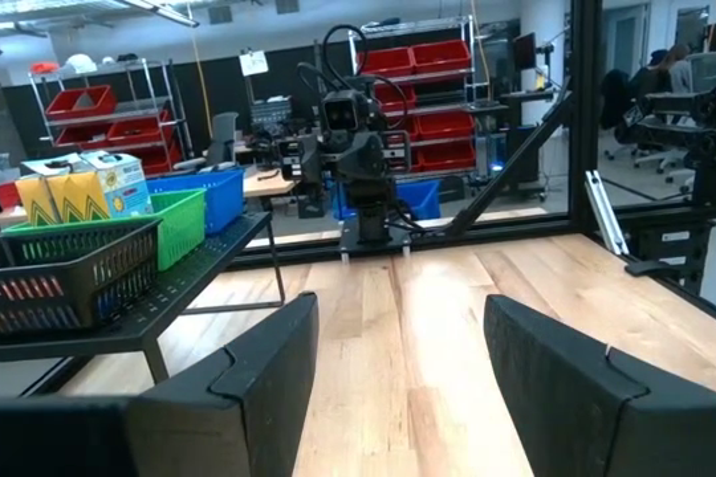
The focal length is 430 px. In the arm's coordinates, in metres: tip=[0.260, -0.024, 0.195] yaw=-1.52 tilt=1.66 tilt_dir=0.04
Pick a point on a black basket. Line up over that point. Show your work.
Black basket: at (36, 282)
Going straight down, the gripper lands: below the image
Gap right in the image ~ -0.230 m
Gap up in the image ~ 0.160 m
Image right, in the arm's axes = (cos(yaw), sin(yaw)) = (cos(-1.52), sin(-1.52)) = (0.051, -0.999)
Image up, in the arm's axes = (-sin(yaw), cos(yaw)) = (0.999, 0.051)
Move = gap right * image right + gap up * image up = -0.230 * (0.051, -0.999) + 0.160 * (0.999, 0.051) = (0.148, 0.238) m
Goal = tip + move = (0.260, -0.024) + (0.148, 0.238) = (0.408, 0.214) m
Length of the move = sqrt(0.148**2 + 0.238**2) = 0.280 m
Lined up before the move (within 0.02 m)? 0.280 >= 0.02, so no
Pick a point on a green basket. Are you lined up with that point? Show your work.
Green basket: at (178, 206)
Going straight down, the gripper lands: below the image
Gap right in the image ~ -0.193 m
Gap up in the image ~ 0.306 m
Image right, in the arm's axes = (cos(yaw), sin(yaw)) = (cos(-1.52), sin(-1.52)) = (0.051, -0.999)
Image up, in the arm's axes = (-sin(yaw), cos(yaw)) = (0.999, 0.051)
Move = gap right * image right + gap up * image up = -0.193 * (0.051, -0.999) + 0.306 * (0.999, 0.051) = (0.296, 0.208) m
Goal = tip + move = (0.260, -0.024) + (0.296, 0.208) = (0.556, 0.184) m
Length of the move = sqrt(0.296**2 + 0.208**2) = 0.362 m
Lined up (within 0.02 m)? 0.362 >= 0.02, so no
